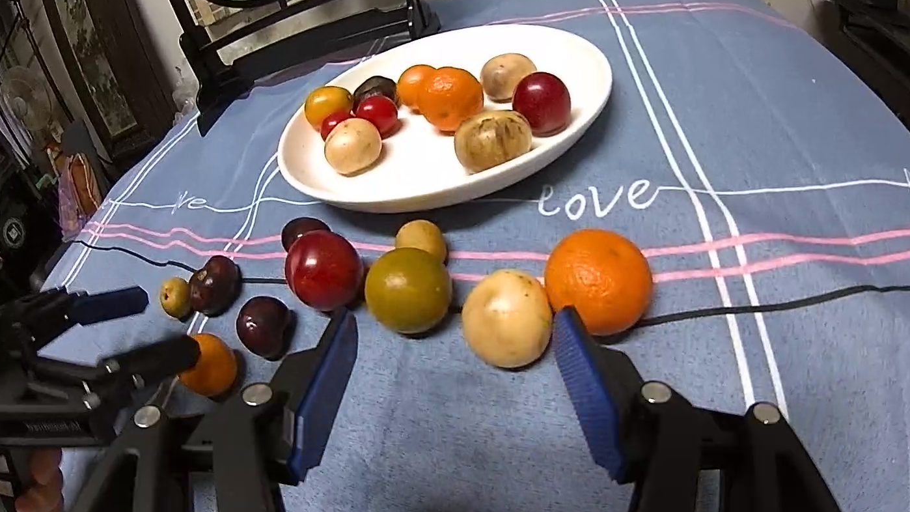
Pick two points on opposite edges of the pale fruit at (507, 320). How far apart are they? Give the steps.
Real size ≈ 3.9 cm
Edge pixels: (507, 269), (507, 369)
Size in the image = 369 − 269 = 100 px
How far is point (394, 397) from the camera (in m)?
0.16
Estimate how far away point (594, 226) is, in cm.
19.4
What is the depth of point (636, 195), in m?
0.19
